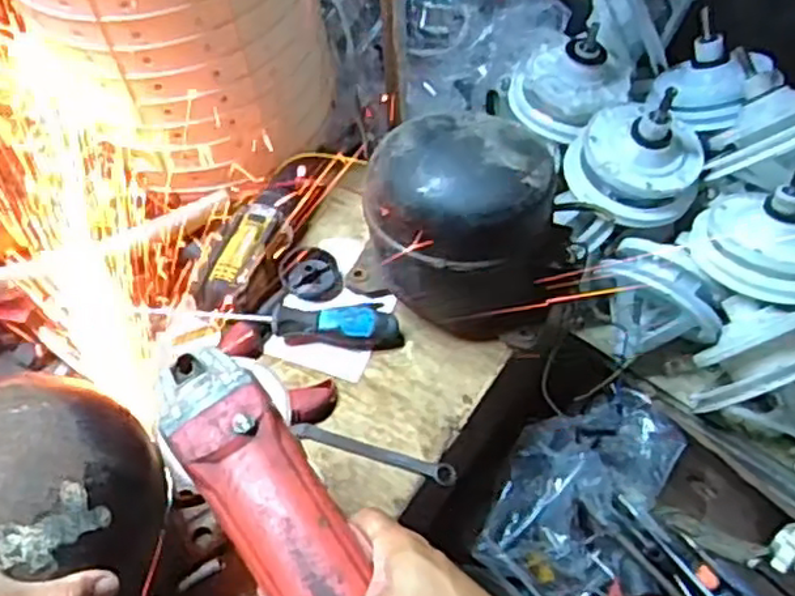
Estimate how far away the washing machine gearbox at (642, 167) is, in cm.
87.1
